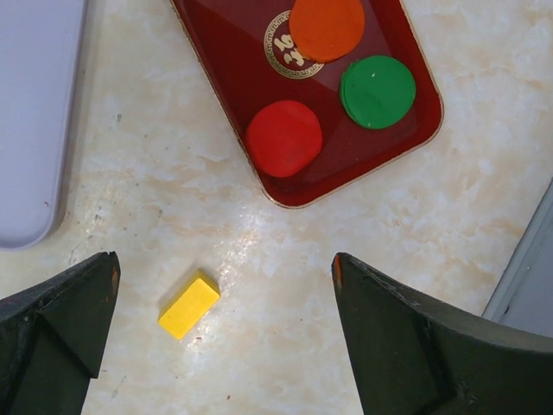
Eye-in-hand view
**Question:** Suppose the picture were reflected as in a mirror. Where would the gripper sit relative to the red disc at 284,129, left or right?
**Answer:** right

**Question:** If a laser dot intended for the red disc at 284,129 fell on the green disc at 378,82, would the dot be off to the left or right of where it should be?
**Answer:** right

